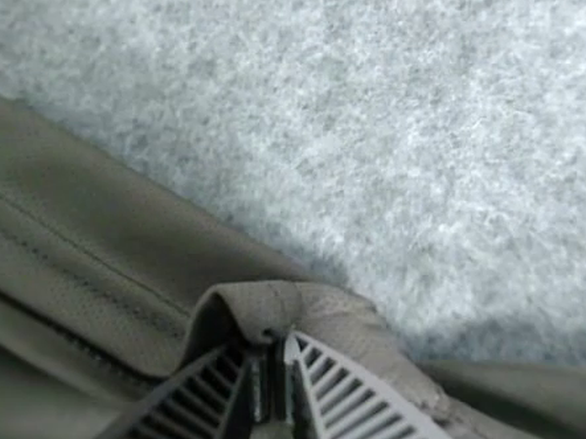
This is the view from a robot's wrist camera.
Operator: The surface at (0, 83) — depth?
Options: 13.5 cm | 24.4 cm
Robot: 13.5 cm
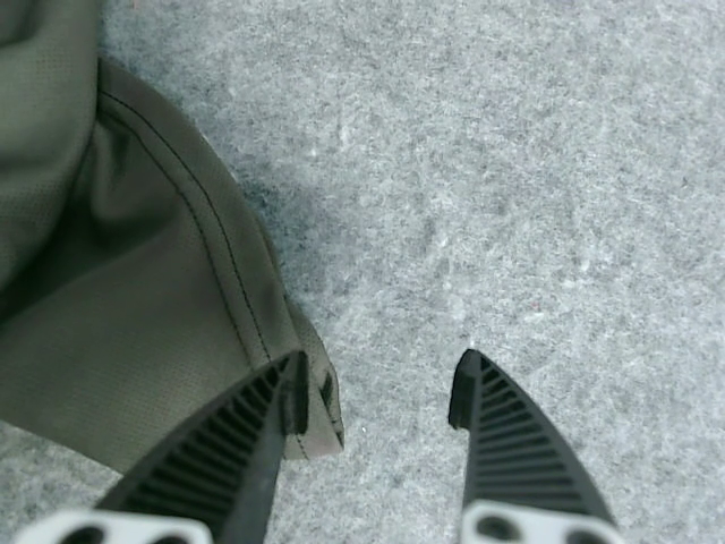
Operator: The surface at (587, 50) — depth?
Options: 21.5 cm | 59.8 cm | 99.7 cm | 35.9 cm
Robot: 21.5 cm
